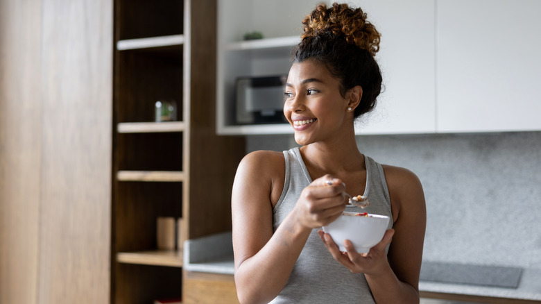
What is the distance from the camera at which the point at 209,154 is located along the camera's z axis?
7.70 ft

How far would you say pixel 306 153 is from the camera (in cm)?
122

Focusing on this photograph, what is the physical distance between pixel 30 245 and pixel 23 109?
62 centimetres

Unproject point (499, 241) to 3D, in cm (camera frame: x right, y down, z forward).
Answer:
(94, 36, 218)

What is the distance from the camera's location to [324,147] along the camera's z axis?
120 cm

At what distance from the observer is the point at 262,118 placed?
2.29 m

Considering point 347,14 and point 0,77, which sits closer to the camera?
point 347,14

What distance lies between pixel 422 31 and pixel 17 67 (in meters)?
1.79

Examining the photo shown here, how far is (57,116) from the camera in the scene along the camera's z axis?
7.81 ft

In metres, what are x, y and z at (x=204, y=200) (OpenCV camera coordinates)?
(-0.29, 0.21, 2.32)

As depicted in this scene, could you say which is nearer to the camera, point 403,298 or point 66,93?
point 403,298

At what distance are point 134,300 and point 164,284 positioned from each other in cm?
24

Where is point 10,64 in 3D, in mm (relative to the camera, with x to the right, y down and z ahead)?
(-1208, -404, 2469)

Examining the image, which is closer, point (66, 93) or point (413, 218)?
point (413, 218)

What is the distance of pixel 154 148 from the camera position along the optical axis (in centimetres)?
258

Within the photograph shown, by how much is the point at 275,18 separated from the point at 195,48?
1.65 feet

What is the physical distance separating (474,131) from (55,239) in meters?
1.81

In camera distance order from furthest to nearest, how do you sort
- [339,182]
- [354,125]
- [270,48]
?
[270,48], [354,125], [339,182]

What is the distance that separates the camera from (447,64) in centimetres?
197

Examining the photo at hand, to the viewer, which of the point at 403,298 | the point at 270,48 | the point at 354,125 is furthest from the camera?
the point at 270,48

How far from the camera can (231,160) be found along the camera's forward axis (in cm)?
254

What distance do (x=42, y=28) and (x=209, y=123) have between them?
882 mm

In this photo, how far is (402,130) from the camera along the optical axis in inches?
79.9
